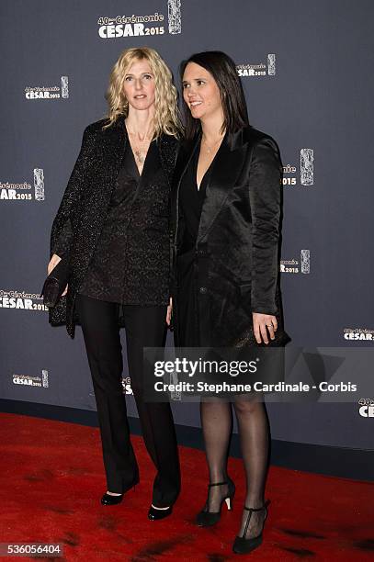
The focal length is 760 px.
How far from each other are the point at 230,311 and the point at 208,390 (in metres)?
0.33

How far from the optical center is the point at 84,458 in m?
3.56

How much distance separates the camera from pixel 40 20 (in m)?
3.80

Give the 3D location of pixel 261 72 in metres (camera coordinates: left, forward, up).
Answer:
(-0.33, 3.34, 0.92)

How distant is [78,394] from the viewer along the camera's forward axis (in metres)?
4.05

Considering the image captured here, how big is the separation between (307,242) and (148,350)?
98cm

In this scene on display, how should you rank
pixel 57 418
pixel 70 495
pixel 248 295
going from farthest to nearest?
pixel 57 418
pixel 70 495
pixel 248 295

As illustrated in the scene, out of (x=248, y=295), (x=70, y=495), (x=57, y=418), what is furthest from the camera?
(x=57, y=418)

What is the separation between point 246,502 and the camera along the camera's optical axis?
106 inches

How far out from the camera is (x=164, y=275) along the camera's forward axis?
285 centimetres

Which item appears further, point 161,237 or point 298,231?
point 298,231

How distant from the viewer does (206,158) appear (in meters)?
2.67

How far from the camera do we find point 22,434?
388 centimetres

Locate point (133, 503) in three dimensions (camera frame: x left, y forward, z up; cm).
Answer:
(22, 307, -90)

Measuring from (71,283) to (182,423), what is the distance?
1.24 m

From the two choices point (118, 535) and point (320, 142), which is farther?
point (320, 142)

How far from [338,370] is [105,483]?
3.80ft

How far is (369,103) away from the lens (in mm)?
3182

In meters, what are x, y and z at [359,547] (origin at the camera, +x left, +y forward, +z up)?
(-0.61, 2.70, -0.95)

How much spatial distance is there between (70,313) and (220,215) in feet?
2.54

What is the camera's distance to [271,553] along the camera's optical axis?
266 cm

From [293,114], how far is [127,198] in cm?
96

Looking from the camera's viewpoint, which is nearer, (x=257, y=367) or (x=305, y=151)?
(x=257, y=367)
